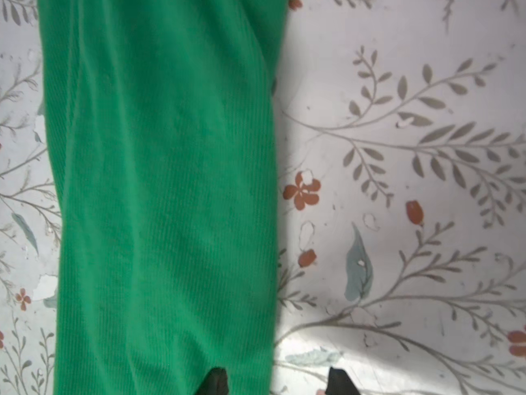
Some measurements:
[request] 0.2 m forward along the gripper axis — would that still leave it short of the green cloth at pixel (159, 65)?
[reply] no
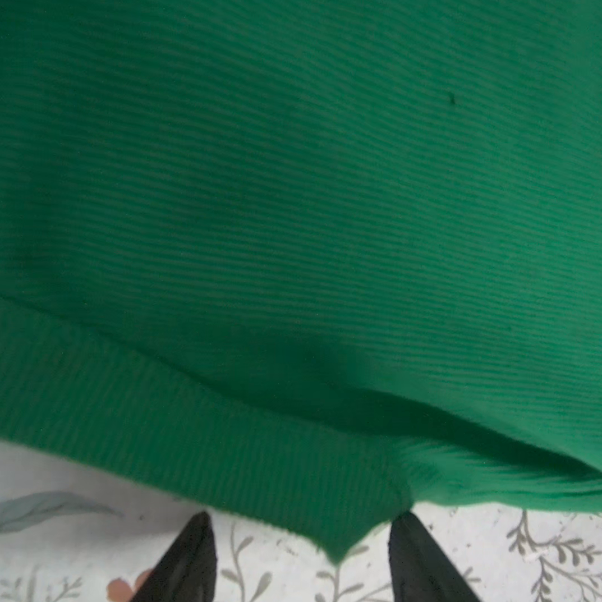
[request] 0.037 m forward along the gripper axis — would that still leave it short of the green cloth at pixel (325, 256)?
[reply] no
